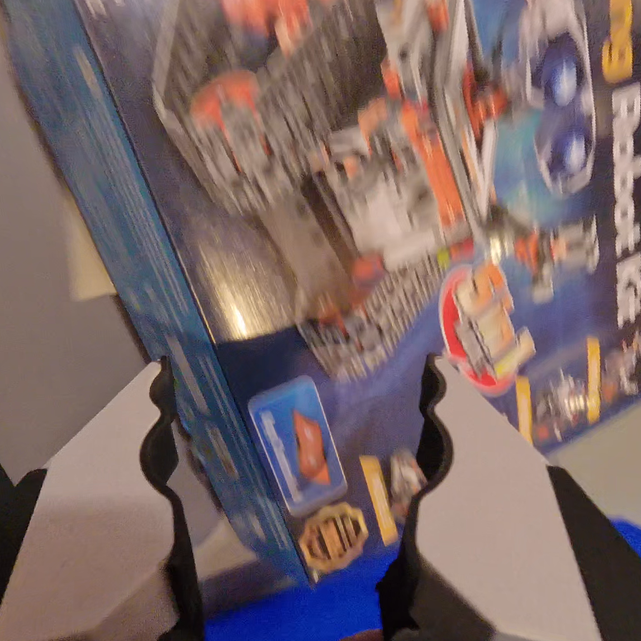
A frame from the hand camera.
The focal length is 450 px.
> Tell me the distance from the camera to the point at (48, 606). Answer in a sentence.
The point at (48, 606) appears at a camera distance of 5.5 centimetres.
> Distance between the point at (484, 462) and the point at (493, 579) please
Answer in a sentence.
The point at (484, 462) and the point at (493, 579) sit about 2.8 centimetres from each other.
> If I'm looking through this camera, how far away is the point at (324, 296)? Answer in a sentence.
The point at (324, 296) lies at roughly 16.6 centimetres from the camera.
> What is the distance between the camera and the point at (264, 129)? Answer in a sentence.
From where the picture was taken, the point at (264, 129) is about 15.2 centimetres away.
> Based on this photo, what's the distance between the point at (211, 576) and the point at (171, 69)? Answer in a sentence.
A straight line from the point at (211, 576) to the point at (171, 69) would be 22.8 centimetres long.
